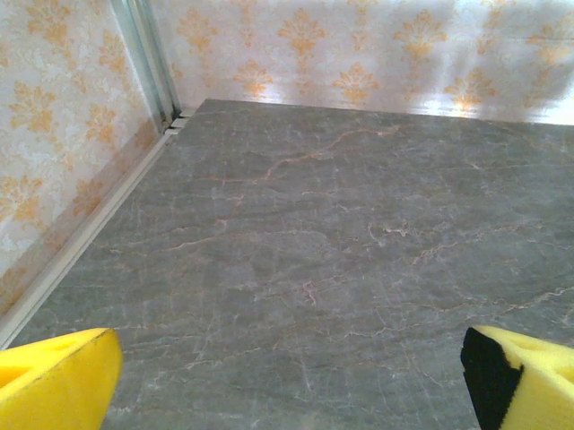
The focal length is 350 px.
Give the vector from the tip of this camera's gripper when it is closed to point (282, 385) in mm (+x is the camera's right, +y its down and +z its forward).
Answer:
(-1, 84, 151)

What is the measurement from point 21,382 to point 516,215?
38.9cm

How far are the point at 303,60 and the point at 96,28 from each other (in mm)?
255

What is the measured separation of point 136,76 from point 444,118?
428mm

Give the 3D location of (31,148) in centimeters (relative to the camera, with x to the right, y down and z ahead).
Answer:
(-25.8, -7.0, 35.9)

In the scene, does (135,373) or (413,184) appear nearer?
(135,373)

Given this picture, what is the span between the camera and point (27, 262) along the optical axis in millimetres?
372

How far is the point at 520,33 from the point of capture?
384 millimetres

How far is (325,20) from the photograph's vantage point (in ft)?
1.390

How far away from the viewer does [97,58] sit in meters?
0.426

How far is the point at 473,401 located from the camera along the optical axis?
3.45 inches

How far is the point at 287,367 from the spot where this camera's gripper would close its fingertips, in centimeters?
17.6

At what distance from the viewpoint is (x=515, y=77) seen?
1.363 ft

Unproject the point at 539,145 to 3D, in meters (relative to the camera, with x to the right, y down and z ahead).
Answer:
(0.302, -0.083, 0.411)

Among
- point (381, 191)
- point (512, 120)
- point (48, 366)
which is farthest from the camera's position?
point (512, 120)

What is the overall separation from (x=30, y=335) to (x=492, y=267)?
388 mm

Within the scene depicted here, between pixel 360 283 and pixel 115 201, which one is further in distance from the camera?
pixel 115 201

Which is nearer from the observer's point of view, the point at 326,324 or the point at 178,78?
the point at 326,324

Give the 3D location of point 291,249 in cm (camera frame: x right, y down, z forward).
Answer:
(0.8, 3.1, 32.7)

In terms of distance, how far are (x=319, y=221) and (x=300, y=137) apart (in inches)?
5.84

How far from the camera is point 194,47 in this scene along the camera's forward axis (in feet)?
1.602

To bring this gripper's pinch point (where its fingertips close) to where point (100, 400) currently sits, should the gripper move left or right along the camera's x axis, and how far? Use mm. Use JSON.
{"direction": "left", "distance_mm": 47}

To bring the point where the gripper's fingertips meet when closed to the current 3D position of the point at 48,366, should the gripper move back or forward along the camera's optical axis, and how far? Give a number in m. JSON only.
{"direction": "back", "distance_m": 0.022}

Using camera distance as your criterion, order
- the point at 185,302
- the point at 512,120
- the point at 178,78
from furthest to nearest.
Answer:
the point at 178,78, the point at 512,120, the point at 185,302

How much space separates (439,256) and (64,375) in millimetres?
300

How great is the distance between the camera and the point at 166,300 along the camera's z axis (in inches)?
11.71

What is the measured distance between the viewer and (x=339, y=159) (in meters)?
0.415
